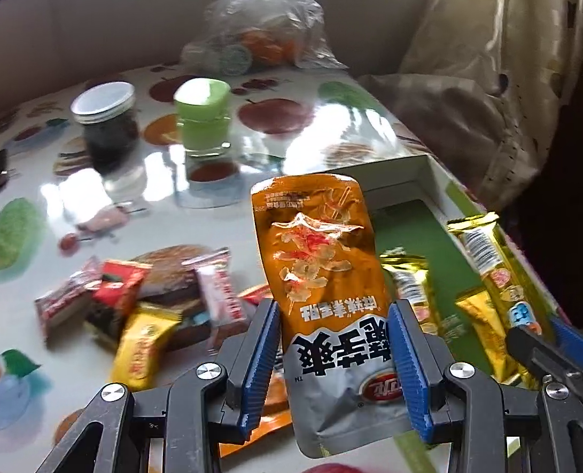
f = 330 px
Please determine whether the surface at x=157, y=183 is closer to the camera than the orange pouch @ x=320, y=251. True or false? false
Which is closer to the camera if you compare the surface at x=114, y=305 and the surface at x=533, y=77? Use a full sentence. In this photo, of the surface at x=114, y=305 and the surface at x=533, y=77, the one closer to the camera is the surface at x=114, y=305.
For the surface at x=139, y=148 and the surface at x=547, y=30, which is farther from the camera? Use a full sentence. Of the surface at x=139, y=148 and the surface at x=547, y=30, the one with the larger depth is the surface at x=547, y=30.
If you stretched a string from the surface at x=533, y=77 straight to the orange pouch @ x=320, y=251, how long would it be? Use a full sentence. A straight line from the surface at x=533, y=77 to the orange pouch @ x=320, y=251 would be 0.61 m long.
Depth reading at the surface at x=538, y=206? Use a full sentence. The surface at x=538, y=206 is at a depth of 0.70 m.
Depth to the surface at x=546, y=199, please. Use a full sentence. The camera's distance to the surface at x=546, y=199 comes out to 0.68 m.
